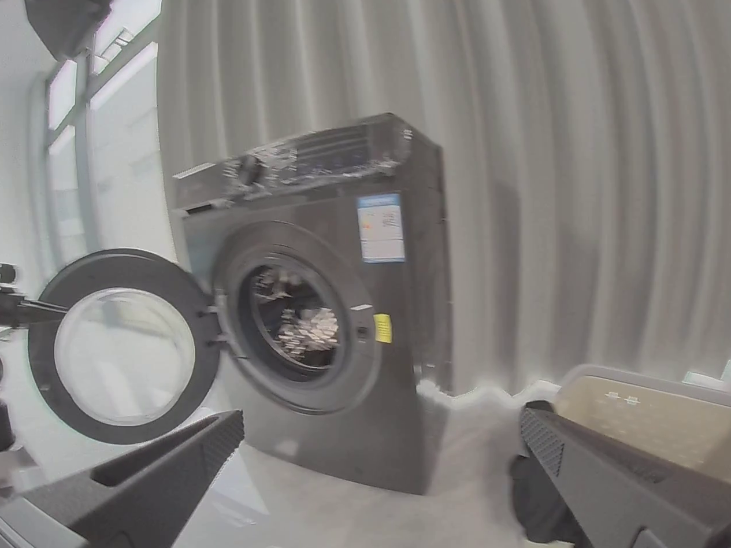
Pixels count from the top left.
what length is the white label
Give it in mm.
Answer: 108
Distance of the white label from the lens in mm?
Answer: 477
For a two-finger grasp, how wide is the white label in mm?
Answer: 72
